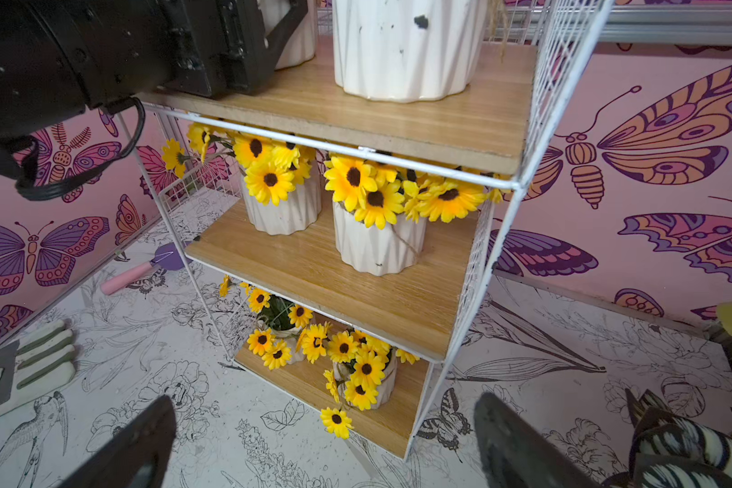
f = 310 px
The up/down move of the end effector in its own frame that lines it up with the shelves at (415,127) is 0.066 m up.
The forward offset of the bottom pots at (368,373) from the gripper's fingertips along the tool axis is 0.181 m.
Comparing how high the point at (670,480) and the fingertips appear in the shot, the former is lower.
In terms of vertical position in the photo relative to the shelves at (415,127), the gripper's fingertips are further down.
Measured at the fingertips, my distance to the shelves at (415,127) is 0.129 m.
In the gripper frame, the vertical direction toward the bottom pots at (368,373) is down.
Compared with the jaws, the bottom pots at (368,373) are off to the right.
